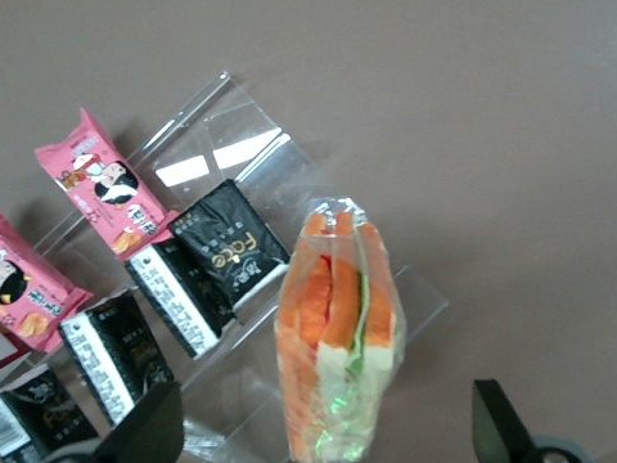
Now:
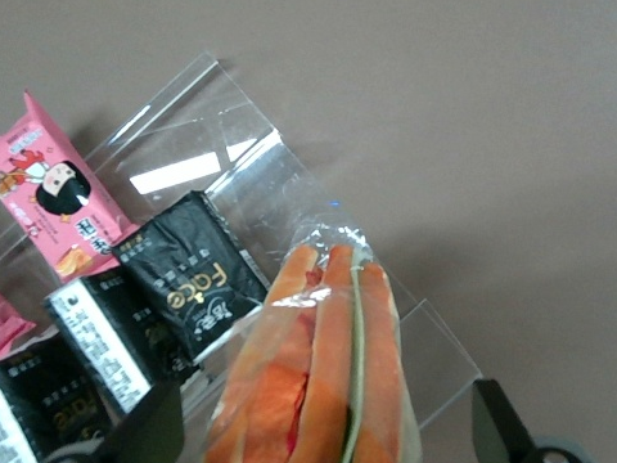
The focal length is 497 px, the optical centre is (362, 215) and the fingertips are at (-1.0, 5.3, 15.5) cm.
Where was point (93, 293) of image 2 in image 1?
[161, 255]
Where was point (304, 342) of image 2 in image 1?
[325, 269]
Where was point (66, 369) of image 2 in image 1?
[134, 319]
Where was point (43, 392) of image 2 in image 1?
[121, 333]
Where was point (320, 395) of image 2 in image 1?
[341, 294]
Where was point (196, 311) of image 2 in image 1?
[233, 269]
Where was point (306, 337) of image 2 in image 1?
[327, 266]
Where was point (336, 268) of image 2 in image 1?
[341, 225]
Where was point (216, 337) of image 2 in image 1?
[249, 288]
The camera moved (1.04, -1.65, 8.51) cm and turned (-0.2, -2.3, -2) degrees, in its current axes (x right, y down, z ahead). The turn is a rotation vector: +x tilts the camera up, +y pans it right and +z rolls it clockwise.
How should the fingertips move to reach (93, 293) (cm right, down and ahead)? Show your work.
Match in image 1: (161, 255)
Lens distortion: small
Corrected for the turn = (161, 255) rotated by (0.2, 2.3, 2) degrees = (183, 246)
Shift in x = 183 − 93 = 90 px
Pixels from centre = 183 − 362 = -179 px
Depth = (focal length × move right − pixels from centre × move ahead) / shift = (497 × 1.04 − (-179) × 8.51) / 90 = (516.88 − (-1523.29)) / 90 = 2040.17 / 90 = 22.7 cm
Right of the camera = (x − centre x) × depth / focal length = (93 − 362) × 22.7 / 497 = -12.3 cm
Down from the camera = (y − centre y) × depth / focal length = (293 − 215) × 22.7 / 497 = 3.6 cm
Offset = (right, down, depth) − fingertips = (-12.3, 3.6, 22.7) − (-1.0, 5.3, 15.5) = (-11.3, -1.7, 7.2) cm
Between the fingers? no
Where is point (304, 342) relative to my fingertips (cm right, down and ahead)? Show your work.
Match in image 1: (325, 269)
Lens distortion: small
Corrected for the turn = (325, 269) rotated by (0.2, 2.3, 2) degrees = (343, 266)
Shift in y = 266 − 342 = -76 px
Pixels from centre = 266 − 215 = 51 px
Depth = (focal length × move down − pixels from centre × move ahead) / shift = (497 × (-1.65) − 51 × 8.51) / (-76) = (-820.05 − 434.01) / (-76) = -1254.06 / (-76) = 16.5 cm
Right of the camera = (x − centre x) × depth / focal length = (304 − 362) × 16.5 / 497 = -1.9 cm
Down from the camera = (y − centre y) × depth / focal length = (342 − 215) × 16.5 / 497 = 4.2 cm
Offset = (right, down, depth) − fingertips = (-1.9, 4.2, 16.5) − (-1.0, 5.3, 15.5) = (-0.9, -1.1, 1.0) cm
Between the fingers? maybe
